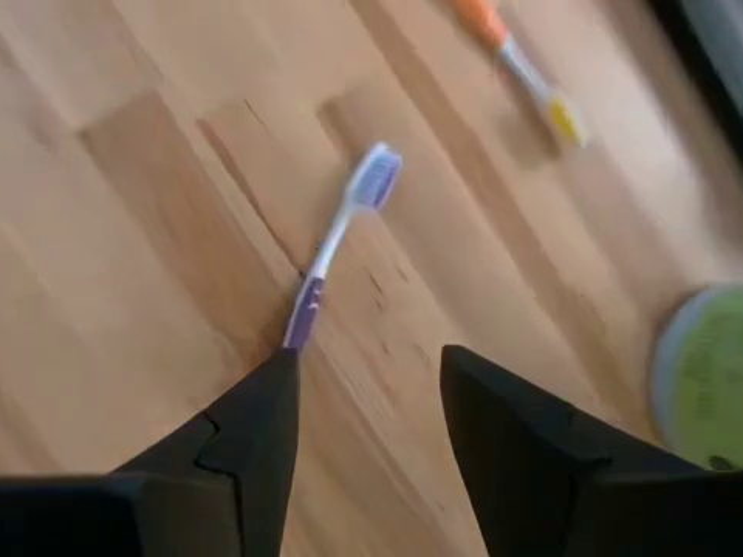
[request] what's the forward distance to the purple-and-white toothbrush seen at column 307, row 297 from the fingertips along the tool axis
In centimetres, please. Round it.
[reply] 10
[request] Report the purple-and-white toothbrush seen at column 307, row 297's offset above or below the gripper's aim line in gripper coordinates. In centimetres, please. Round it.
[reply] down 3
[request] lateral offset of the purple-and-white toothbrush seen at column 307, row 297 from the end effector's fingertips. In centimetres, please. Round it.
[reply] left 2
